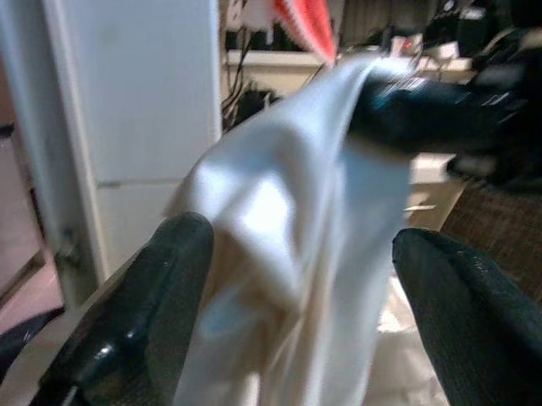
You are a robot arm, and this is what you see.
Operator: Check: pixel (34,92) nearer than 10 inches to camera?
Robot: nope
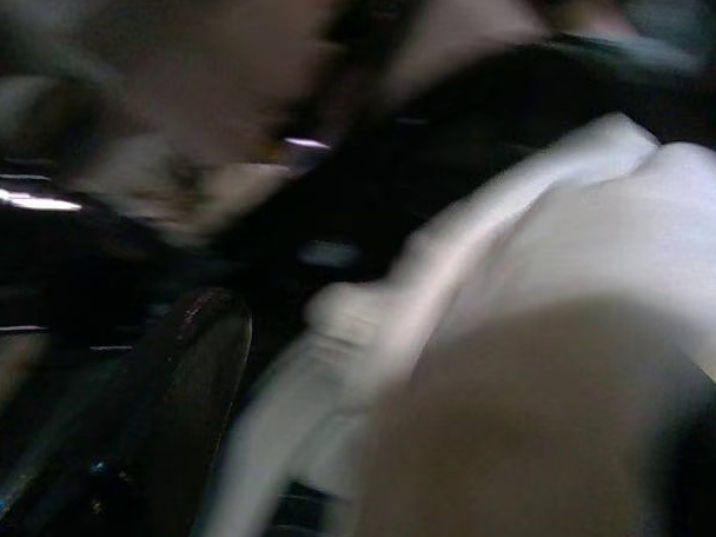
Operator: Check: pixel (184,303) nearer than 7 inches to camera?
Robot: yep
